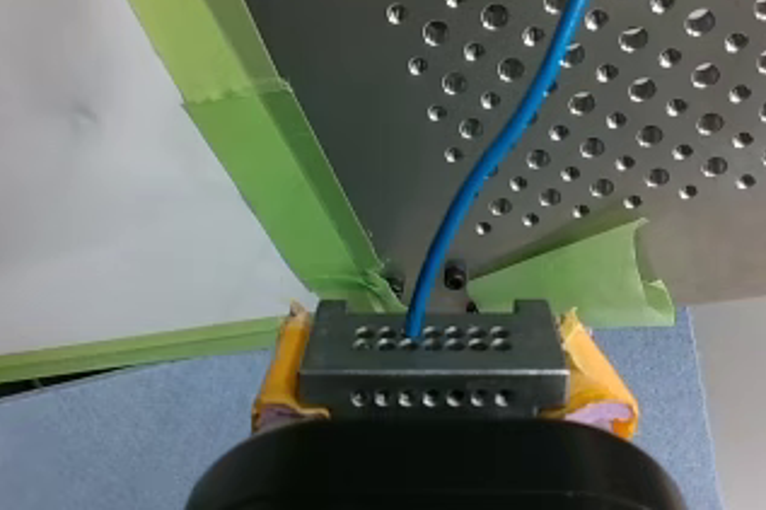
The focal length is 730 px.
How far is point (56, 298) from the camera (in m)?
0.380
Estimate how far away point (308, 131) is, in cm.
27.8
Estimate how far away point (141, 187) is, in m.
0.312
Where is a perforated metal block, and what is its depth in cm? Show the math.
Location: (484, 368)
Edge pixels: (305, 358), (564, 358)
Apparent size = 564 - 305 = 259 px
Physical size: about 3.9 cm
Distance from the camera = focal length * physical size / apparent size = 730 * 3.9 / 259 = 11.0 cm
